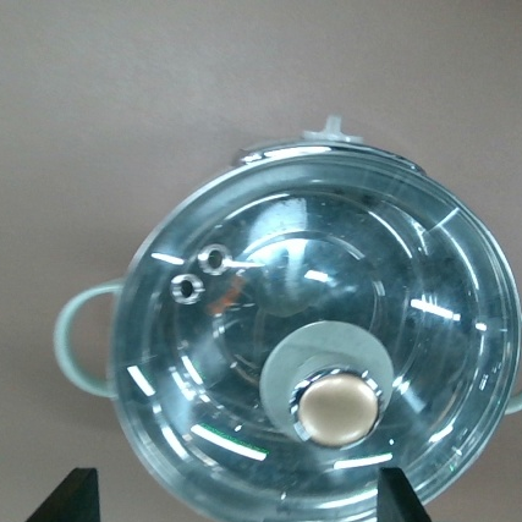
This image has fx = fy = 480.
Measured against the claw, the pot at pixel (319, 344) lies right.
The distance from the camera to the pot at pixel (319, 344) is 24 cm.
In this camera frame, the fingers aim at the pot at pixel (319, 344) once they move up.
